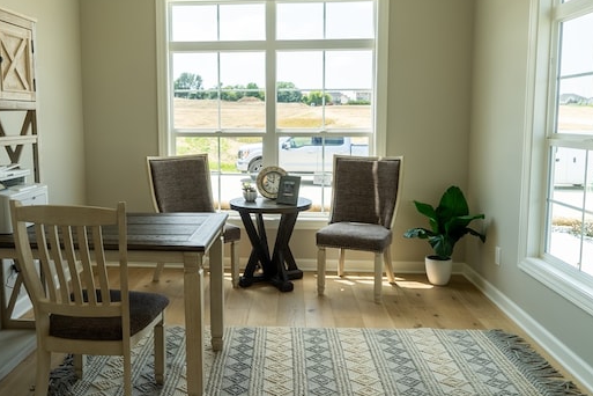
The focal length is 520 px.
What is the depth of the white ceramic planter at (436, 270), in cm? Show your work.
Edges: (436, 256), (436, 286)
Actual size: about 23.0 cm
Size in the image = 286 - 256 = 30 px
Depth = focal length * actual size / size in the image = 520 * 23.0 / 30 = 398.7 cm
